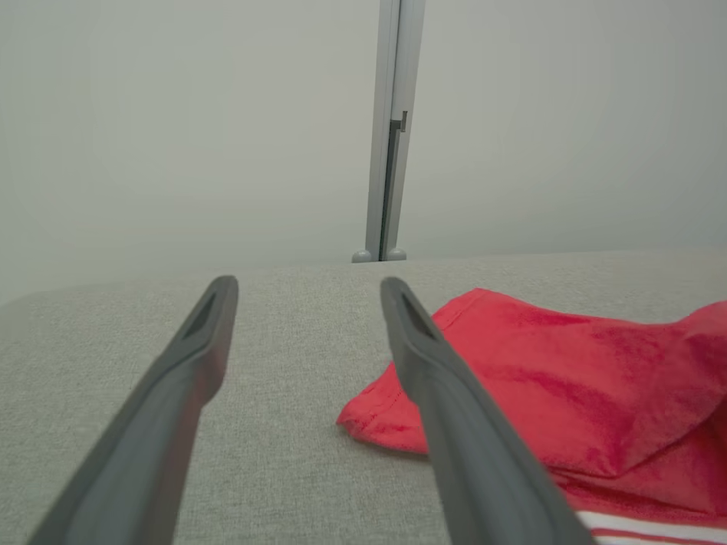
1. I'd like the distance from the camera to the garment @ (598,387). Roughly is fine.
9 in
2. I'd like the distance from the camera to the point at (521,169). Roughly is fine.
29 in
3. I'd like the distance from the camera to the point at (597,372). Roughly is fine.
10 in
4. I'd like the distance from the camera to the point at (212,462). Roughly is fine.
9 in
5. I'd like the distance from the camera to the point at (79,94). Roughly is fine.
20 in
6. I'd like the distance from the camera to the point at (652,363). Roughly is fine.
9 in
